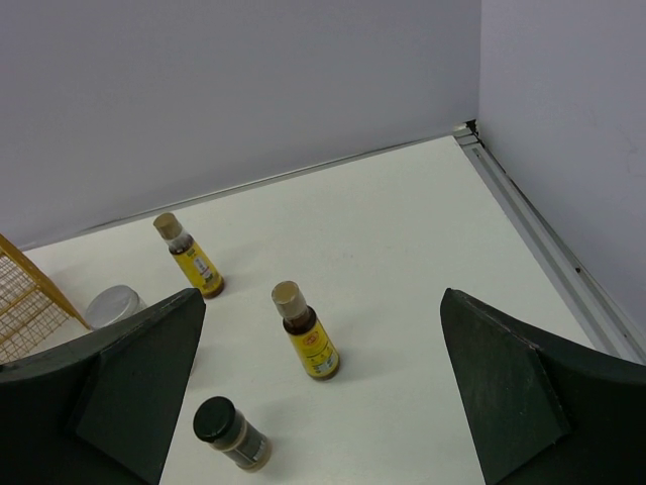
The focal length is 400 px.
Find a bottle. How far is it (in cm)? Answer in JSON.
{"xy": [317, 353], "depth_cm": 42.7}
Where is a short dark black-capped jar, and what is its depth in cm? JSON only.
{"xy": [220, 424], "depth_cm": 35.3}
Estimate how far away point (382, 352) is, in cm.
47.4
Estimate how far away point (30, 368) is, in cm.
7.3
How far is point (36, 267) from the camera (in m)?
0.72
